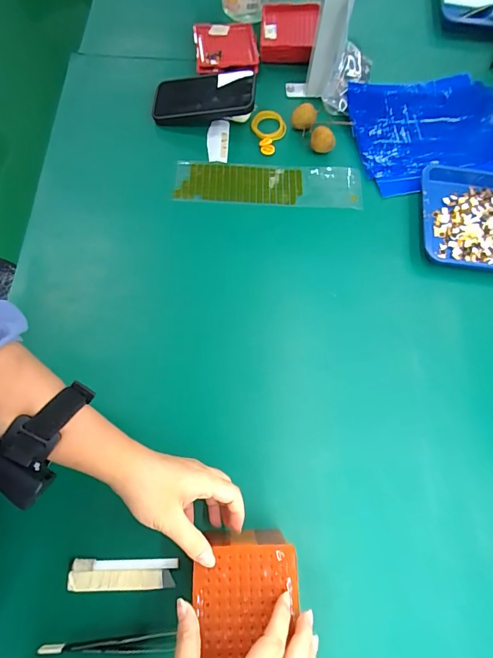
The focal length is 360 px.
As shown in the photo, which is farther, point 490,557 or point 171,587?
point 490,557

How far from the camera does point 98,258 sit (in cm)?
51.5

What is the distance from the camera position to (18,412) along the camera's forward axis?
27.1cm

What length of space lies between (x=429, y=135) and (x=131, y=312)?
1.789 feet

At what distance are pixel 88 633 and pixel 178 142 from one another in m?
0.610

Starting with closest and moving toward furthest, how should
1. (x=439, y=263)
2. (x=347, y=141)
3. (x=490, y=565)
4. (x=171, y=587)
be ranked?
(x=171, y=587)
(x=490, y=565)
(x=439, y=263)
(x=347, y=141)

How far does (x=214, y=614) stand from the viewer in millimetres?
297

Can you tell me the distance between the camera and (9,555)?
0.352m

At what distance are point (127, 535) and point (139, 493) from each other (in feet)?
0.357

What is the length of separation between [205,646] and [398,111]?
28.30 inches

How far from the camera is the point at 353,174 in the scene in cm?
54.2

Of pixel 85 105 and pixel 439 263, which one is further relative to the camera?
pixel 85 105

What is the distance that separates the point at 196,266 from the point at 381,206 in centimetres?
28.6

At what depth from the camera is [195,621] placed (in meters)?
0.285

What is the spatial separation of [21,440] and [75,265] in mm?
297

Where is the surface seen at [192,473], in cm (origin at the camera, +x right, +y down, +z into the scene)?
(-4.8, 12.9, 31.9)

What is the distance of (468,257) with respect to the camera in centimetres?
49.6

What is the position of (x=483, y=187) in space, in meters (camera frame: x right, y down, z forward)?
(0.354, -0.211, 0.535)

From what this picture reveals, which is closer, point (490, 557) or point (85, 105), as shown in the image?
point (490, 557)

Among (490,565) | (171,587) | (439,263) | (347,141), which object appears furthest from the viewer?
(347,141)

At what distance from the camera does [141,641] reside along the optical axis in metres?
0.339

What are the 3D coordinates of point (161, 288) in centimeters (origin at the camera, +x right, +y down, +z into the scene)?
(-12.3, -5.9, 51.8)

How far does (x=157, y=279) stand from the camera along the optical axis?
517 mm
